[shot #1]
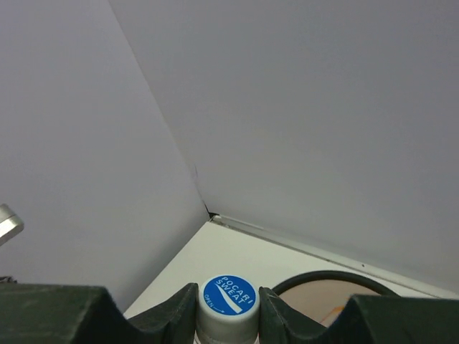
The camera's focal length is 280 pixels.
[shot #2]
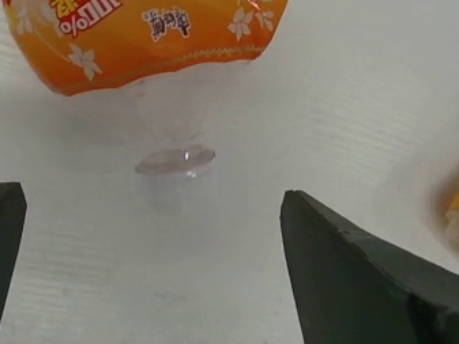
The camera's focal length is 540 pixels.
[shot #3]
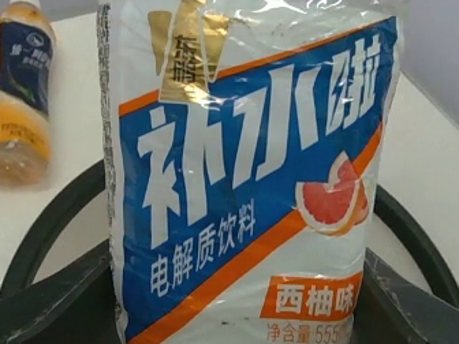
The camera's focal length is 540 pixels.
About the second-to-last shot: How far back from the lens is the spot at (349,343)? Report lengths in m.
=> about 0.100 m
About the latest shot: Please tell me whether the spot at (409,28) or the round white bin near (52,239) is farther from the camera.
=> the spot at (409,28)
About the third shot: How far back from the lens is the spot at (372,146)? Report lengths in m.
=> about 0.101 m
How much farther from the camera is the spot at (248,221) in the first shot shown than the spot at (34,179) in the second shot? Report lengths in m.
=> 0.564 m
